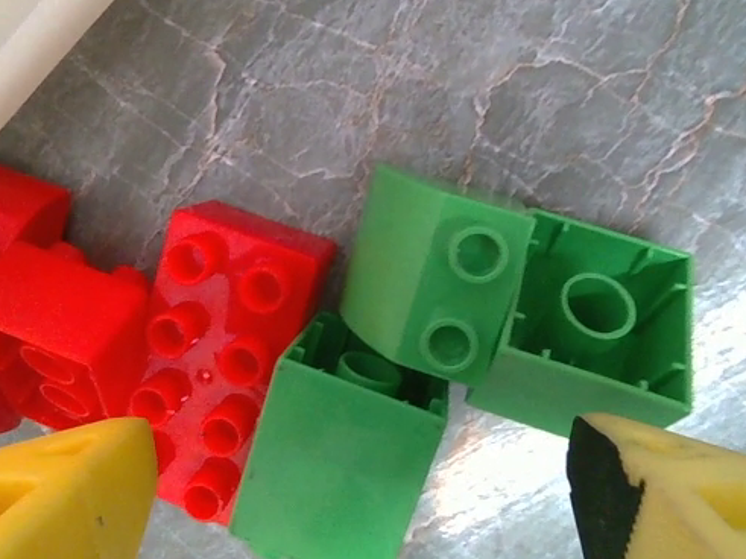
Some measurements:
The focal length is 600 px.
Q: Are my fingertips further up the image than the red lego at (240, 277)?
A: no
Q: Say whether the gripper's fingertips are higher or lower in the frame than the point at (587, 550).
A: higher
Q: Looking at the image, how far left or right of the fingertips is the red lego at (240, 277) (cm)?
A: 2.2 left
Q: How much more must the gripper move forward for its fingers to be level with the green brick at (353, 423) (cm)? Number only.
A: 1.0
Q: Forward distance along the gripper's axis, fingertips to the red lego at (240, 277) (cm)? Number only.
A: 3.1
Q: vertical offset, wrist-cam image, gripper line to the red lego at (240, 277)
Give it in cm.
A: 1.2 up
